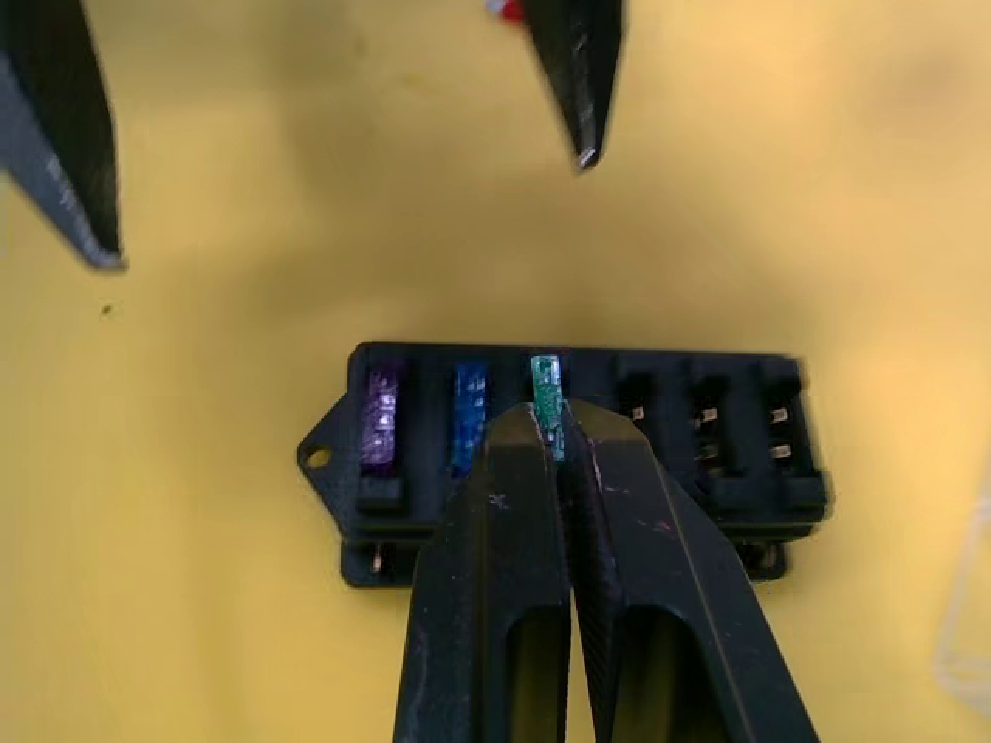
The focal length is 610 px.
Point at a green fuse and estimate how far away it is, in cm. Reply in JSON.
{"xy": [545, 367], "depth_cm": 11.0}
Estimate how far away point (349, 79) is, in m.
0.17
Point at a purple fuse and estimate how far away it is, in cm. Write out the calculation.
Position in the image: (383, 378)
Edge pixels: (377, 470), (382, 366)
Size in pixels = √((382 - 377)² + (470 - 366)²) = 104 px
Actual size ≈ 2.0 cm
Distance from the camera = focal length · actual size / size in pixels = 610 · 2.0 / 104 = 11.7 cm
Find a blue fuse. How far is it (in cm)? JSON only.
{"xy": [469, 375], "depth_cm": 11.7}
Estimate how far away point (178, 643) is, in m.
0.11
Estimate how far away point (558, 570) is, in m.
0.06
